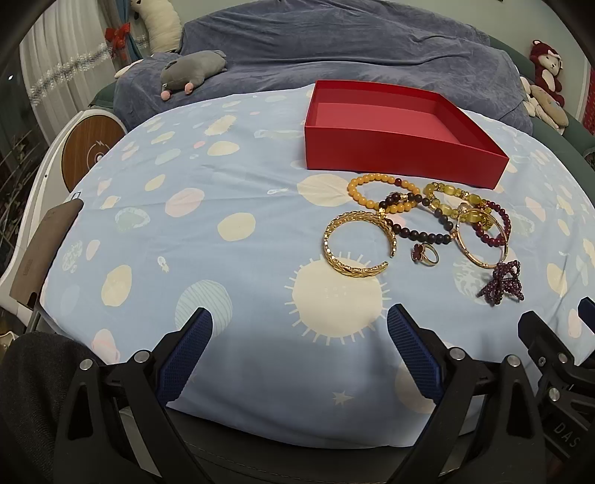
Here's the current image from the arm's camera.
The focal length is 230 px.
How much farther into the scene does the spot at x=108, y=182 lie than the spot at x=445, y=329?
16.6 centimeters
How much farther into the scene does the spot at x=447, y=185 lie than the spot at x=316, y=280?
4.5 centimeters
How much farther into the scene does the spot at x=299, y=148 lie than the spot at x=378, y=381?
15.6 centimeters
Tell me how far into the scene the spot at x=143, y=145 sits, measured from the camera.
35.8 centimeters
